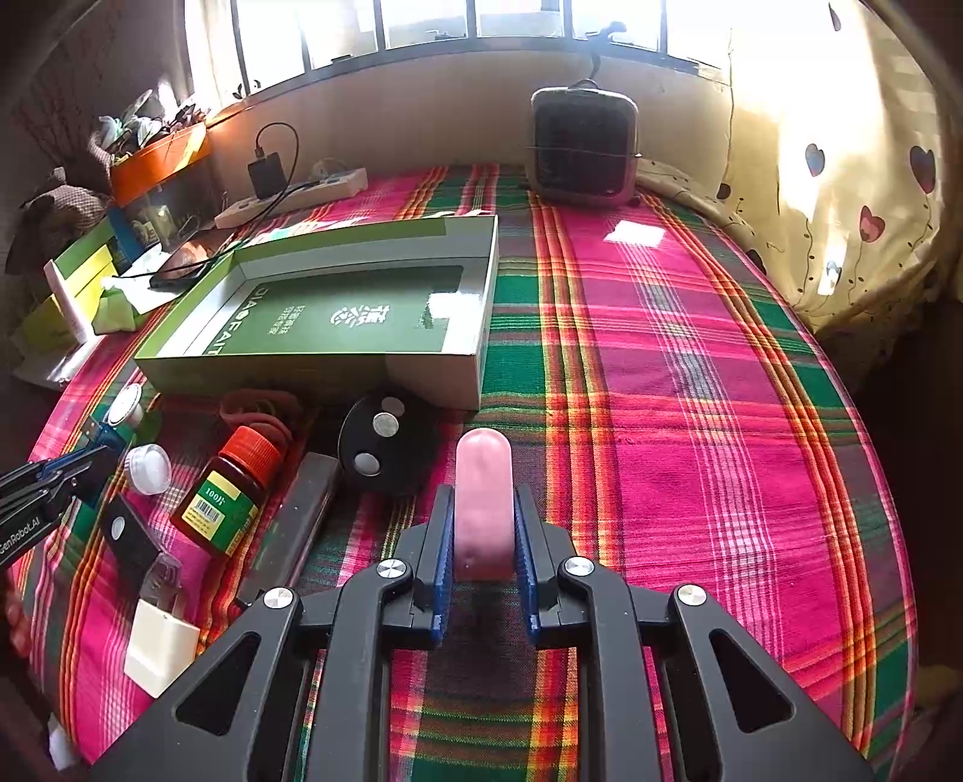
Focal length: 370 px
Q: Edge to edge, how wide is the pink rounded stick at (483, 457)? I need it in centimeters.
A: ~1.8 cm
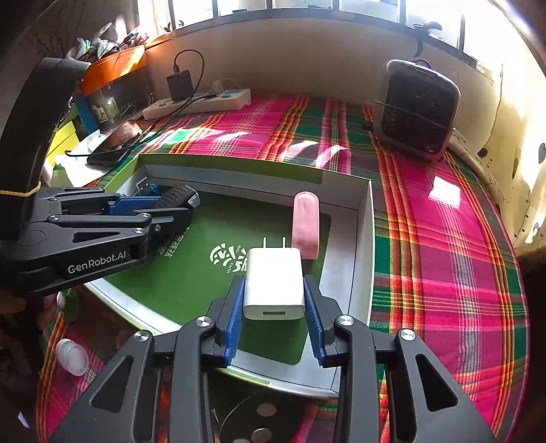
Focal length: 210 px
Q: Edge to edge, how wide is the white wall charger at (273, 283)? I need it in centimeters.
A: ~3.1 cm
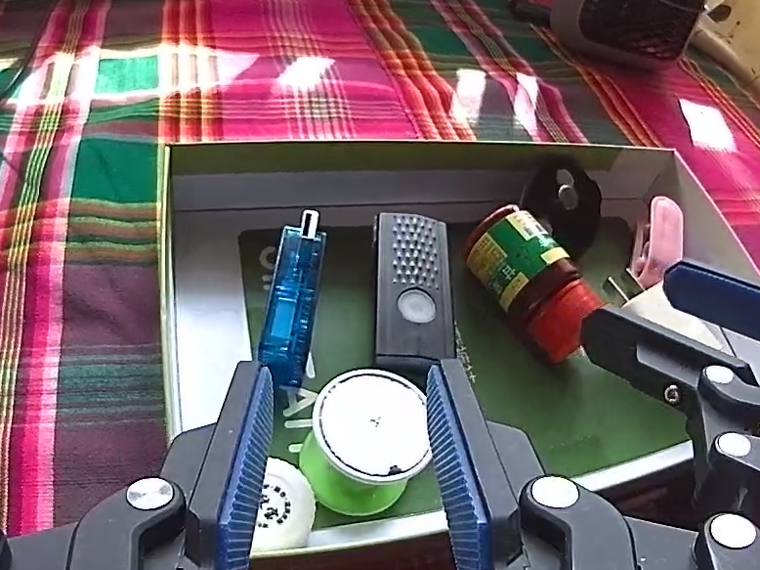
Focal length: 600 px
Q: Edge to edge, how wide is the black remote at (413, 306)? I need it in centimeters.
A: ~2.6 cm
